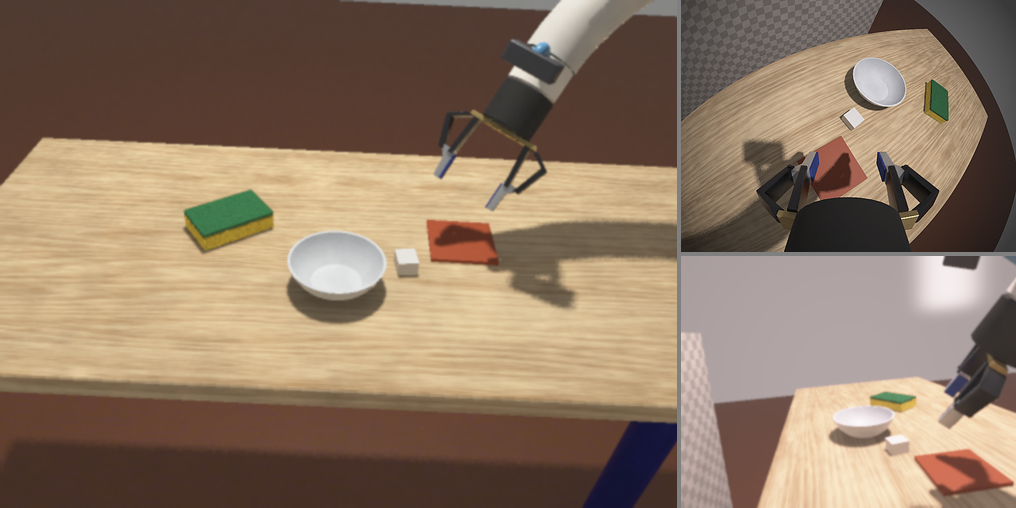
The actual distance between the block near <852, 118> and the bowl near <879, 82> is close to 12.9 centimetres.
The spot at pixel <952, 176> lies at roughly 31.5 centimetres from the camera.
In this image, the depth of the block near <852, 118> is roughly 26.8 centimetres.
